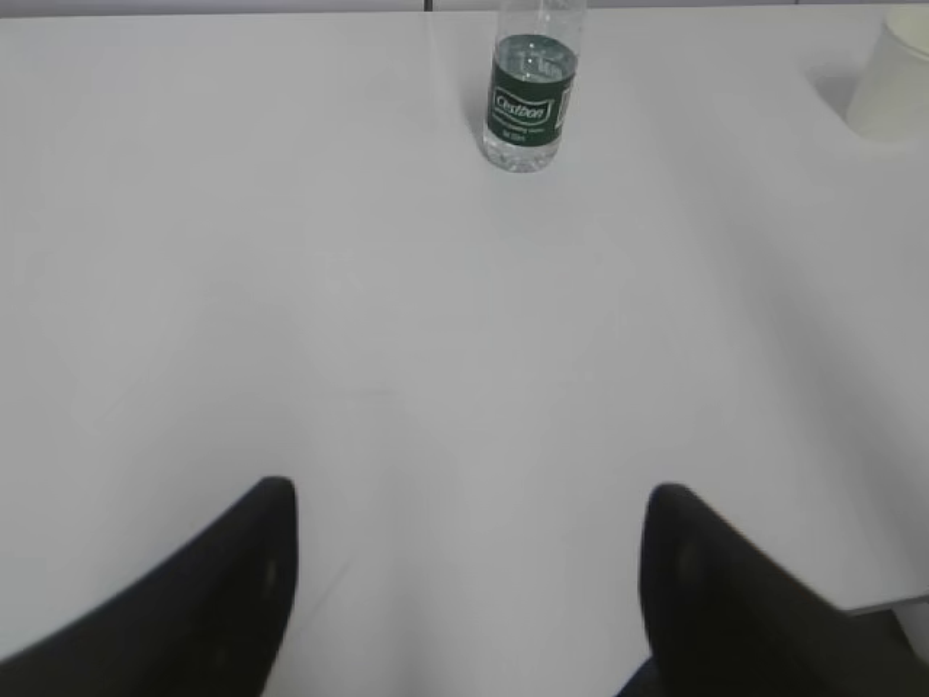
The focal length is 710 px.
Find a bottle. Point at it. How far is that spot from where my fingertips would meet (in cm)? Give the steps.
Where the fingertips would meet: pixel (478, 512), depth ≈ 12.0 cm
Bottle: pixel (531, 84), depth ≈ 47.0 cm
Ahead = object depth − fingertip depth = 47.0 − 12.0 = 35.0 cm
Right of the fingertips ≈ 4.2 cm
Down from the fingertips ≈ -18.9 cm
Straight-line distance = √(ahead² + right² + down²) = √(35.0² + 4.2² + (-18.9)²) = 40.0 cm
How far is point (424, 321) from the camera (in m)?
0.431
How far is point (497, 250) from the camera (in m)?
0.474
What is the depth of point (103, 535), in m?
0.336
